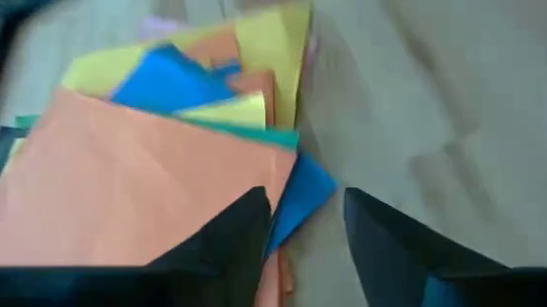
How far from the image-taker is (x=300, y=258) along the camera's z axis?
0.593 feet

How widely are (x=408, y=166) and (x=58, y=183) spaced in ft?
0.93

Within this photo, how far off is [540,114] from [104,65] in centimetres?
35.9

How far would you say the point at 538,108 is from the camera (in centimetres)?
15.5

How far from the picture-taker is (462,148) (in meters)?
0.16

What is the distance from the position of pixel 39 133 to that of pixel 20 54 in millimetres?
211

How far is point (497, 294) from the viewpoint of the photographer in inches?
1.69

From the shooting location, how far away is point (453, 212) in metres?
0.16

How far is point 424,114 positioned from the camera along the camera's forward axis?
7.01 inches

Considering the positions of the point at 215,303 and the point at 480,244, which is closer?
the point at 215,303

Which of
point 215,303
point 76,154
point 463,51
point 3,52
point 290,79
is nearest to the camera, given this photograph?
point 215,303

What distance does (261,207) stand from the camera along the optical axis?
0.290 ft

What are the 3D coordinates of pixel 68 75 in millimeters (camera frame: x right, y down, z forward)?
(-227, -87, 353)

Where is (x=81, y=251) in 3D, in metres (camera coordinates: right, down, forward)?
(-0.145, 0.074, 0.242)

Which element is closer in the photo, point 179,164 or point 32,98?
point 179,164

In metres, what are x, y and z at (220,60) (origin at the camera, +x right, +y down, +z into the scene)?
(-0.042, -0.075, 0.255)

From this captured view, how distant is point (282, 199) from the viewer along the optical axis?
0.19 meters

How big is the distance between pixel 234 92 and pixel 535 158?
0.586 ft

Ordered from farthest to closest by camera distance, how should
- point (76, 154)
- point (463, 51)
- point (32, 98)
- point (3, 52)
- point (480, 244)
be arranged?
point (3, 52) → point (32, 98) → point (76, 154) → point (463, 51) → point (480, 244)

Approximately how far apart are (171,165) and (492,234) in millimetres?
195

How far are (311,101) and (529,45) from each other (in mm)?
124

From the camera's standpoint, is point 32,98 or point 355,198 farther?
point 32,98

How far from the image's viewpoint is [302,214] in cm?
18.1
